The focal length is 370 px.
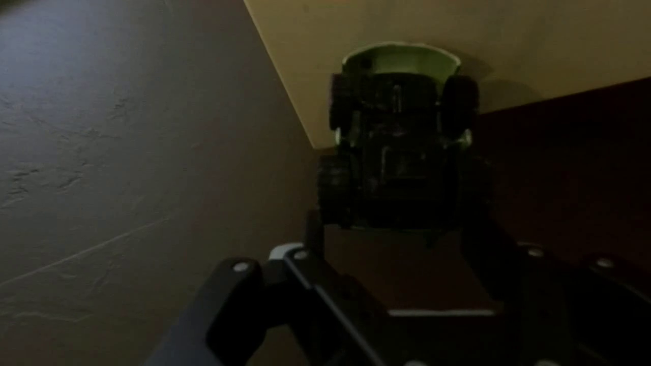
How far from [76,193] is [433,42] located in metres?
0.22

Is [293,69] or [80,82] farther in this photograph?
[80,82]

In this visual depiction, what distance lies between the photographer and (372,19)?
0.539 feet

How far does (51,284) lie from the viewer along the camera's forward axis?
19.1cm

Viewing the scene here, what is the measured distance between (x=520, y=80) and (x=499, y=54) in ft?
0.06

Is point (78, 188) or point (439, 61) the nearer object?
point (439, 61)

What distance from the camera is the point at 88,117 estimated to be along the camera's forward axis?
10.73 inches

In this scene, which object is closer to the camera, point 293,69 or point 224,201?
point 293,69

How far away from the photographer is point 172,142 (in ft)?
0.86

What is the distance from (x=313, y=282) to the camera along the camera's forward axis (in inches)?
3.98

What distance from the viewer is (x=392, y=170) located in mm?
143

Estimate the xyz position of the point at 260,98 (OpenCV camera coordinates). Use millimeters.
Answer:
(-53, -69, 297)

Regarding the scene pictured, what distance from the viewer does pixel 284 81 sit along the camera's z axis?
0.19m

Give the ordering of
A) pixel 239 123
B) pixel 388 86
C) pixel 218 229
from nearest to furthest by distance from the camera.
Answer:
1. pixel 388 86
2. pixel 218 229
3. pixel 239 123

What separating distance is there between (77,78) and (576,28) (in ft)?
1.11

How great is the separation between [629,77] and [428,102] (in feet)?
0.34

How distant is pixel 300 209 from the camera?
0.766 feet

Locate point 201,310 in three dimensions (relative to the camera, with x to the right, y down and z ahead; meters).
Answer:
(-0.032, 0.032, 0.094)

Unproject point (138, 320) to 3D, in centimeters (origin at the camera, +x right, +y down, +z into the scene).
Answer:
(-9.4, 6.7, 18.5)

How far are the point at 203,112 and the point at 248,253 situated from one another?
12.9 centimetres

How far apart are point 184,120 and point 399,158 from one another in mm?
193

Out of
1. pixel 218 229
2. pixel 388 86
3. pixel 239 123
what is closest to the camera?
pixel 388 86

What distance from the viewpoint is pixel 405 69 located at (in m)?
0.17
